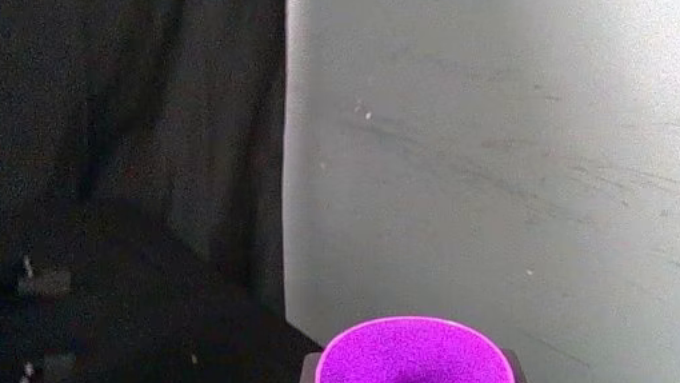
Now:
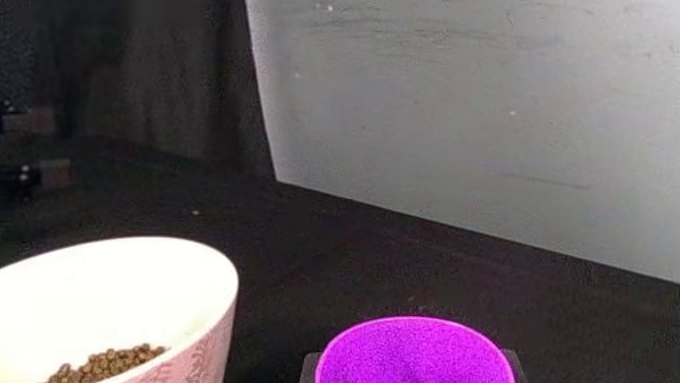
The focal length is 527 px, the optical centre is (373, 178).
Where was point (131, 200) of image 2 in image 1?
[134, 318]
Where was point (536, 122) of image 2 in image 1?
[551, 288]
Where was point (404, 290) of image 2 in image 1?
out of view
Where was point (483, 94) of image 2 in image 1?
[503, 244]
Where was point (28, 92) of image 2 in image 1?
[57, 150]
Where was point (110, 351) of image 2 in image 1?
out of view
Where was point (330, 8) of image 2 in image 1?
[368, 115]
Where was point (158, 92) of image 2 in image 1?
[183, 158]
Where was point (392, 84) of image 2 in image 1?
[415, 206]
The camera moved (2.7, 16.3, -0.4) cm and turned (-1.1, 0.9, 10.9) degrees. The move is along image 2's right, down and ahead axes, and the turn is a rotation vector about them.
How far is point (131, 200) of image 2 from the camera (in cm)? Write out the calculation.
Same point in image 1: (134, 318)
Lens distortion: small
Without the rotation = (134, 318) rotated by (1.1, -0.9, -10.9) degrees = (155, 352)
Shift in y = 352 - 200 = 152 px
Pixels from centre = 352 - 178 = 174 px
Depth = (focal length * move down - pixels from centre * move ahead) / shift = (527 * 16.3 - 174 * (-0.4)) / 152 = (8590.1 - (-69.6)) / 152 = 8659.7 / 152 = 57.0 cm
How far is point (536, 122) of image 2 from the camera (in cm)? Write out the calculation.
Same point in image 1: (551, 288)
Lens distortion: small
Without the rotation = (551, 288) rotated by (1.1, -0.9, -10.9) degrees = (558, 242)
Shift in y = 242 - 122 = 120 px
Pixels from centre = 242 - 178 = 64 px
Depth = (focal length * move down - pixels from centre * move ahead) / shift = (527 * 16.3 - 64 * (-0.4)) / 120 = (8590.1 - (-25.6)) / 120 = 8615.7 / 120 = 71.8 cm
